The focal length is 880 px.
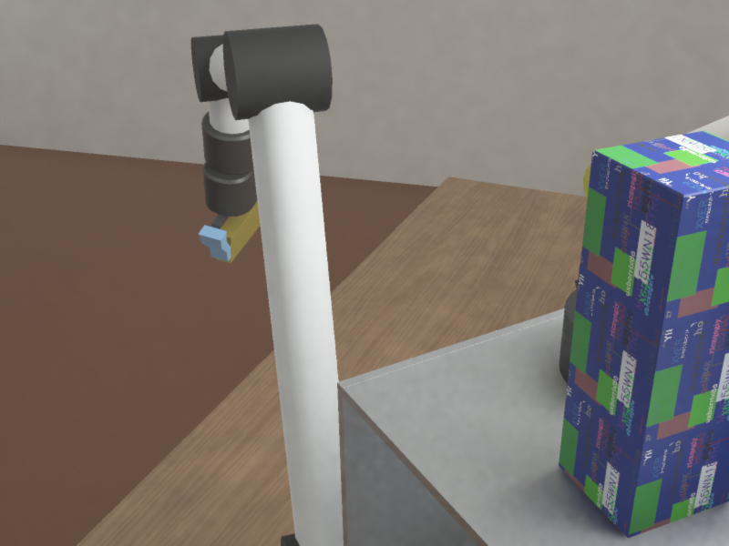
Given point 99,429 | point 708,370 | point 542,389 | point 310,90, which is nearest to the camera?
point 708,370

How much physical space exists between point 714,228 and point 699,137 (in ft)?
0.23

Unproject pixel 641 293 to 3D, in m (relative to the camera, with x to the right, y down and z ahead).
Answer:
(0.134, 0.010, 0.425)

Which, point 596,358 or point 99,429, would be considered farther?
point 99,429

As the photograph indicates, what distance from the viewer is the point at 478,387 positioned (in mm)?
606

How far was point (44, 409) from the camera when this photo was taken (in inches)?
108.34

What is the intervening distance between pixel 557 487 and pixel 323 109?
350mm

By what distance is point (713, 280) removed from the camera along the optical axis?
0.41 meters

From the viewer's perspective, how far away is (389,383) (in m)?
0.61

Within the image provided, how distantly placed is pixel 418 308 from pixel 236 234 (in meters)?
0.49

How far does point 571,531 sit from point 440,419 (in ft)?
0.40

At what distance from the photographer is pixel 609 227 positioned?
0.44 meters

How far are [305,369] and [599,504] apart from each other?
0.30 m

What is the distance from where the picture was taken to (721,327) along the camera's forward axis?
43.2 cm

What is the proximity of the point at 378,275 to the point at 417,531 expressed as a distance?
924 mm

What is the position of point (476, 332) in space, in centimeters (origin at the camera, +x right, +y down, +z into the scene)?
(18.2, 9.7, 142.7)

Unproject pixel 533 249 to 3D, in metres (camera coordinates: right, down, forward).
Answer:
(0.326, -0.045, 1.693)

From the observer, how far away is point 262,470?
3.722 feet

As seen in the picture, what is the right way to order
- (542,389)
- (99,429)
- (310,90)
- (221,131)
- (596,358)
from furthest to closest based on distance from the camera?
(99,429) → (221,131) → (310,90) → (542,389) → (596,358)

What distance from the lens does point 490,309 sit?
1.49 m

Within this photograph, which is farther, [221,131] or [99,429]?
[99,429]

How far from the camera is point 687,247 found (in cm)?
39.9
